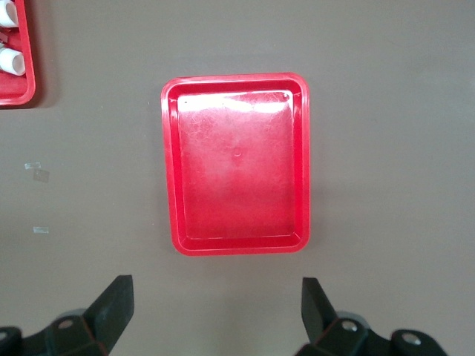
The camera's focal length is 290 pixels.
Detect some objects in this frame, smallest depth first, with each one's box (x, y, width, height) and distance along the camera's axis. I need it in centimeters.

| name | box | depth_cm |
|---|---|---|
| red plastic tray | [0, 0, 36, 106] | 53.4 |
| red plastic tray | [161, 73, 148, 183] | 55.2 |

